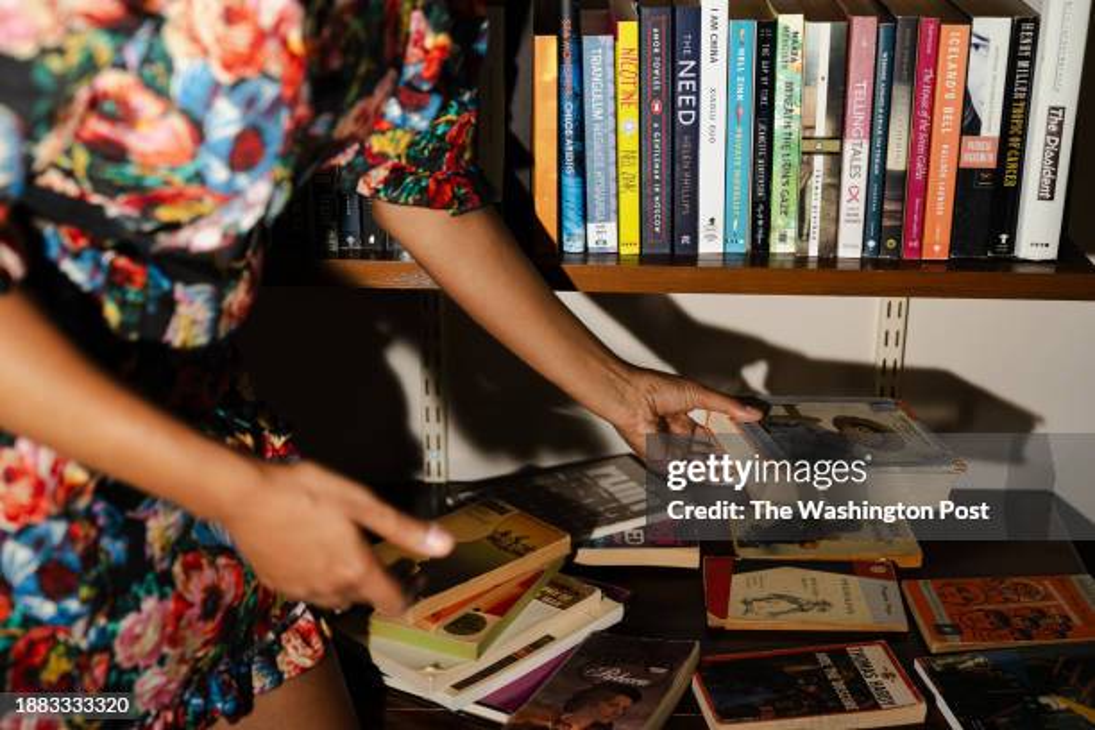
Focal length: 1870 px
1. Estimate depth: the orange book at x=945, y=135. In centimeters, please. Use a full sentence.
The camera is separated from the orange book at x=945, y=135 by 154.2 centimeters.
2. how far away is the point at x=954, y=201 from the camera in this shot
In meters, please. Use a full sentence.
The camera sees the point at x=954, y=201 at a depth of 1.561 meters.
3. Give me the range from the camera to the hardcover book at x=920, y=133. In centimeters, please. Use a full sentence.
Relative to the camera, the hardcover book at x=920, y=133 sits at a depth of 154.3 centimeters.
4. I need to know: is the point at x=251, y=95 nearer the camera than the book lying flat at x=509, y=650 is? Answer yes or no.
Yes.
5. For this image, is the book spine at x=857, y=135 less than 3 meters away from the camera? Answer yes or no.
Yes.
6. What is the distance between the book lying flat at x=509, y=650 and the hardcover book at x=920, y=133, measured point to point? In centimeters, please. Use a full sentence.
The 3D distance between the book lying flat at x=509, y=650 and the hardcover book at x=920, y=133 comes to 54.1 centimeters.
